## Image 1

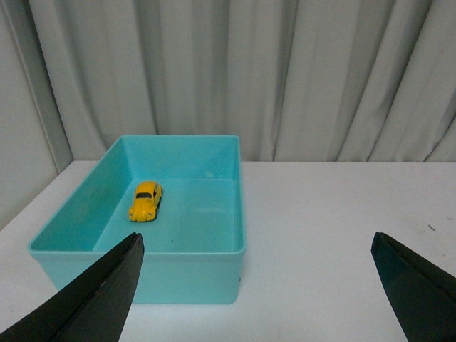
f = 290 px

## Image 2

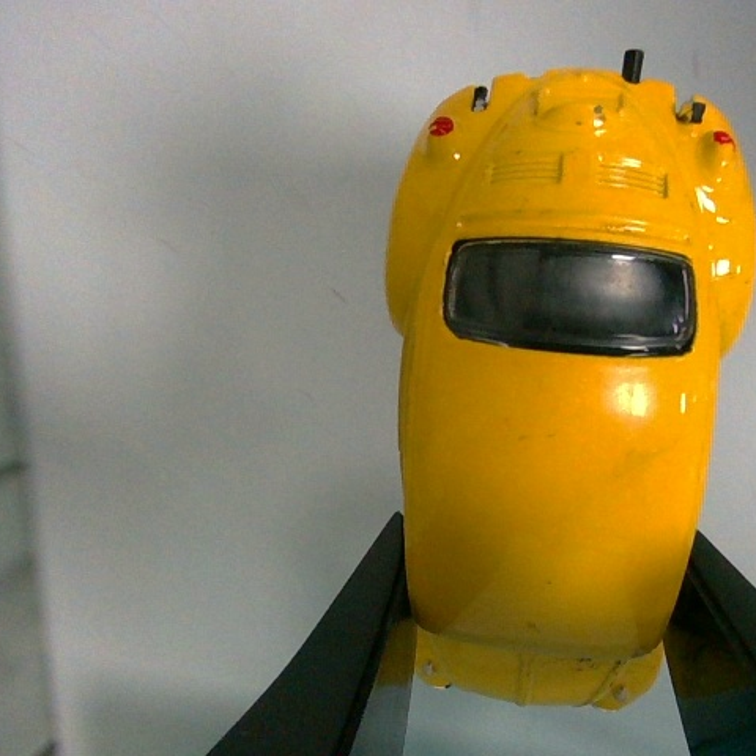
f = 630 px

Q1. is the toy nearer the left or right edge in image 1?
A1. left

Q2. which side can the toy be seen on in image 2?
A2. right

